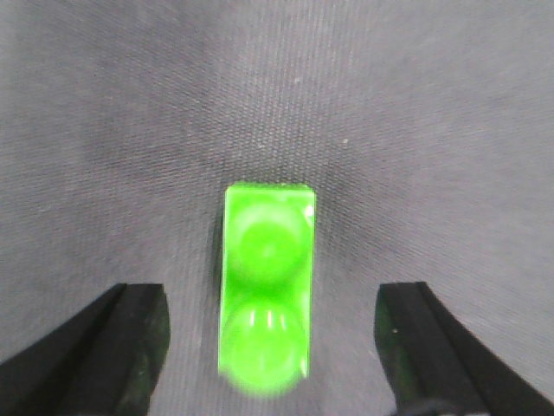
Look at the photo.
the green block width (real): 30 mm
the green block depth from viewpoint: 139 mm
the green block length estimate: 71 mm
